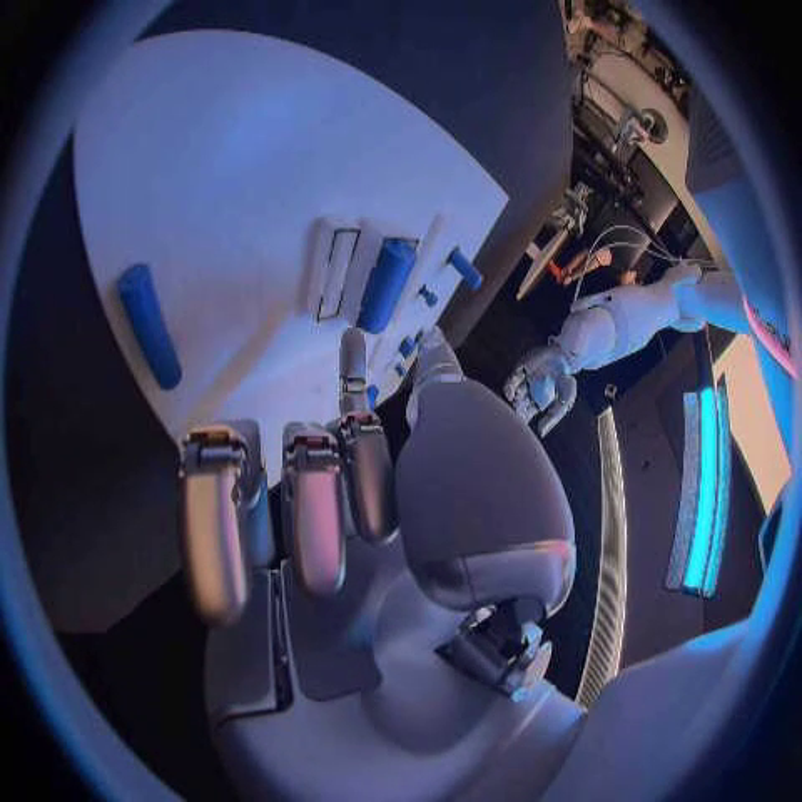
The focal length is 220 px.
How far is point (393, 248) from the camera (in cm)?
13.3
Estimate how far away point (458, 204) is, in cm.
18.7
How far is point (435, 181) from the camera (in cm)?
14.5
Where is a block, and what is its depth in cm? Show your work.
Pixel: (388, 281)
Opposite edges: (370, 278), (401, 290)
Apparent size = sqrt((401 - 370)**2 + (290 - 278)**2) = 33 px
True size ~ 2.3 cm
Depth = focal length * true size / apparent size = 220 * 2.3 / 33 = 15.3 cm
